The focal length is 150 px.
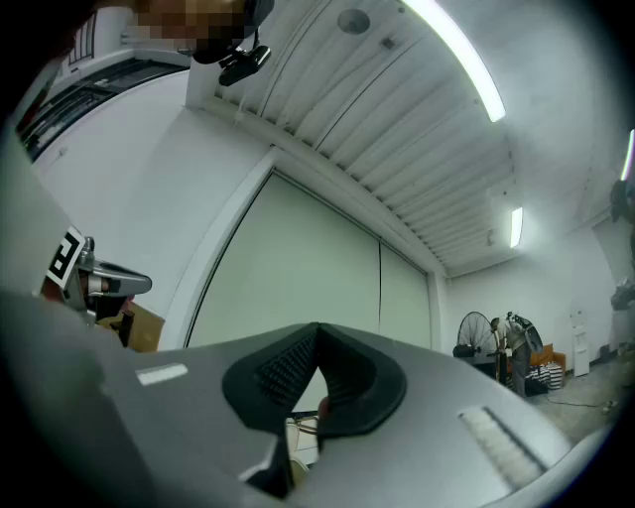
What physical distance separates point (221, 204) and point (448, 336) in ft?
13.753

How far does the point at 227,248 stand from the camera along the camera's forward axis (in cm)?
99.7

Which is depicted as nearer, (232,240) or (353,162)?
(232,240)

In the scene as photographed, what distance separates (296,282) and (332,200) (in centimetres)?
107.6

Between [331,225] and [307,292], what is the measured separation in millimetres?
810

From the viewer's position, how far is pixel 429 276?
2.738 meters

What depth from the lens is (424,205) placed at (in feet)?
5.910

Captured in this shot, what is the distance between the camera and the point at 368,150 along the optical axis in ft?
4.463

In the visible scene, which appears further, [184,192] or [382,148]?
[382,148]

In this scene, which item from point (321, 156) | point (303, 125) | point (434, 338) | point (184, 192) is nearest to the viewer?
point (184, 192)

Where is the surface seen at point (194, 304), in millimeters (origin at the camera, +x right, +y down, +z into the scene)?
(-749, 314, 724)

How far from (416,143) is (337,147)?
32.74 inches

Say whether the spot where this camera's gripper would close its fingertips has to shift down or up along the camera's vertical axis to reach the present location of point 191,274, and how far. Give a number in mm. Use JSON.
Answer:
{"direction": "down", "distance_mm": 65}

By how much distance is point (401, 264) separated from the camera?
2.280m

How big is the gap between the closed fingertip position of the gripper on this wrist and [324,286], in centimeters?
126.8

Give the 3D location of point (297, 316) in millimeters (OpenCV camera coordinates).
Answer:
(-171, 500, 1112)

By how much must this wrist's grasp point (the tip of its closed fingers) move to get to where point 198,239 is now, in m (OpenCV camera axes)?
(-0.724, -0.130, 0.660)

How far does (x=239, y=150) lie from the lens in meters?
1.113

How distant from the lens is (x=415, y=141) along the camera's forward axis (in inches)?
45.21

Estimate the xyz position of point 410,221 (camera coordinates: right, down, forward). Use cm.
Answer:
(143.7, -48.1, 211.7)

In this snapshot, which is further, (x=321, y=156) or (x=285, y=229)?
(x=321, y=156)

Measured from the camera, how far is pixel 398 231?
2.069 meters

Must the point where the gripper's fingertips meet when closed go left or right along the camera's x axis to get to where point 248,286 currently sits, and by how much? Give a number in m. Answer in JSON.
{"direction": "left", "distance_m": 0.495}

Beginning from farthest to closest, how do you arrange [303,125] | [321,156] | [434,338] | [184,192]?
1. [434,338]
2. [321,156]
3. [303,125]
4. [184,192]

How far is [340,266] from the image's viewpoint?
1.532 meters

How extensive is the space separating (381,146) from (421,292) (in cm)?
250.3

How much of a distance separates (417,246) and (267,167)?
255.0 cm
